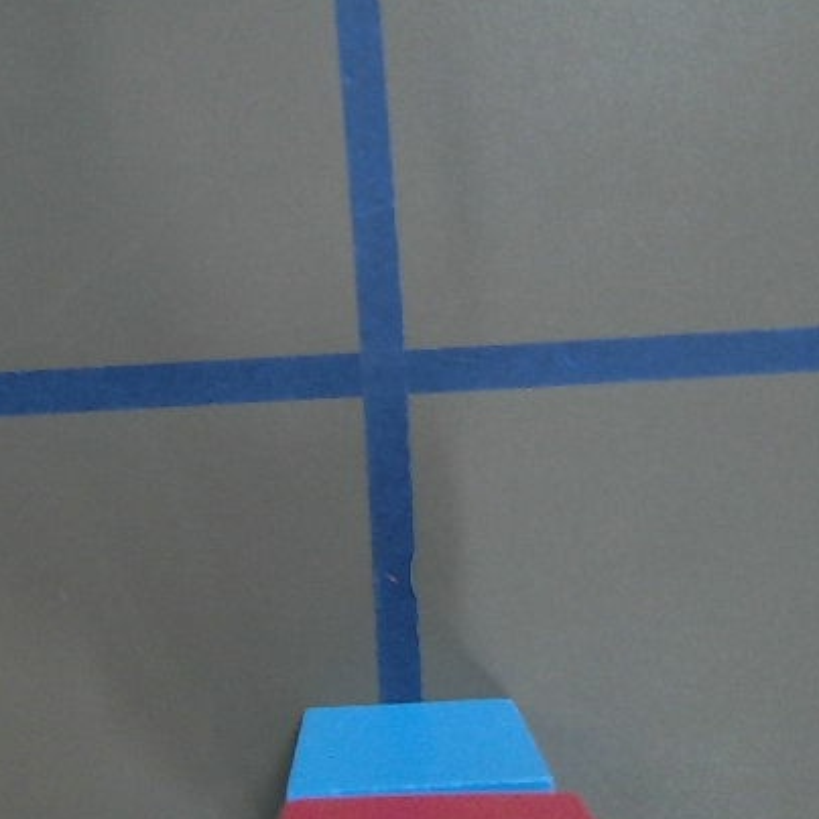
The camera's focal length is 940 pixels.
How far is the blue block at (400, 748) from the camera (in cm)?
19.0
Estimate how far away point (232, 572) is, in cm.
22.0
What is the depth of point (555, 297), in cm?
21.6
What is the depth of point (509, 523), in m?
0.219
